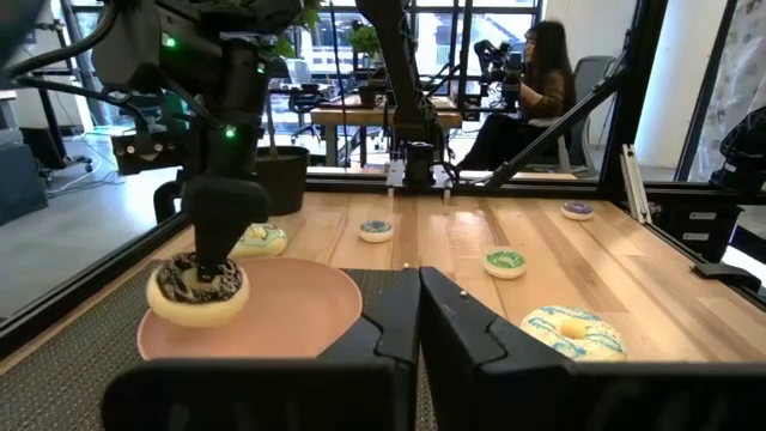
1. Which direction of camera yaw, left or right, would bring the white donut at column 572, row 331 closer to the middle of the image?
right
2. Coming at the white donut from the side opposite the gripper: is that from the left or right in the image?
right
